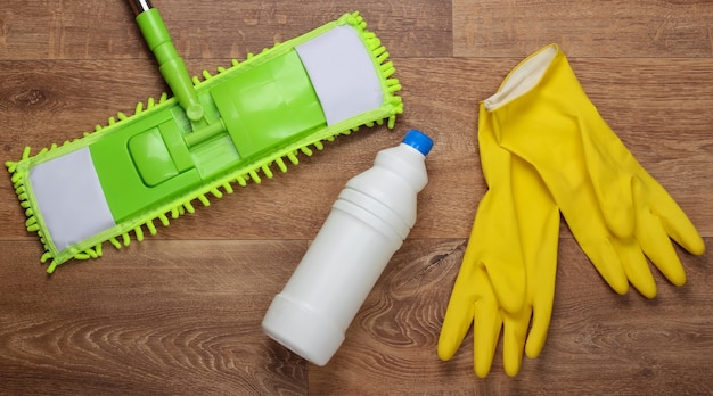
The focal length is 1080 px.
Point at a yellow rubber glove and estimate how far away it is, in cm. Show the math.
Pixel: (509, 252)
Edges: (482, 106), (486, 374)
Size in pixels = √((486 − 482)² + (374 − 106)²) = 268 px
Real size ≈ 29.8 cm
Depth = focal length × real size ÷ size in pixels = 1080 × 29.8 ÷ 268 = 120.1 cm
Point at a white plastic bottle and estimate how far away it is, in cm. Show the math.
Pixel: (349, 253)
Edges: (289, 348), (424, 134)
Size in pixels = √((424 − 289)² + (348 − 134)²) = 253 px
Real size ≈ 26.7 cm
Depth = focal length × real size ÷ size in pixels = 1080 × 26.7 ÷ 253 = 114.0 cm
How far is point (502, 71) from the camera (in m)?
1.232
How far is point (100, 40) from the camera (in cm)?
123.2
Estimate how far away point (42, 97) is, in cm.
122.5
